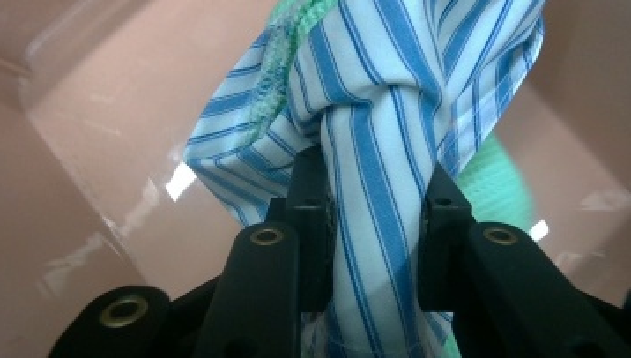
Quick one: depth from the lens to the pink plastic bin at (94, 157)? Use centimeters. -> That's 17.9 cm.
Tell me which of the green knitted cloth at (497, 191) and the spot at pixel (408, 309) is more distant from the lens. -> Looks like the green knitted cloth at (497, 191).
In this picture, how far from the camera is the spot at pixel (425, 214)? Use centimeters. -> About 8.2 cm from the camera.
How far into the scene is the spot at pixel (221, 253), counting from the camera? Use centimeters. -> That's 17.0 cm.
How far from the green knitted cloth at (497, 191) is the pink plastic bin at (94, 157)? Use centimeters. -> Close to 18.0 cm.
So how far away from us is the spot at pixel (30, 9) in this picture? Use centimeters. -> I'd say 17.4 cm.
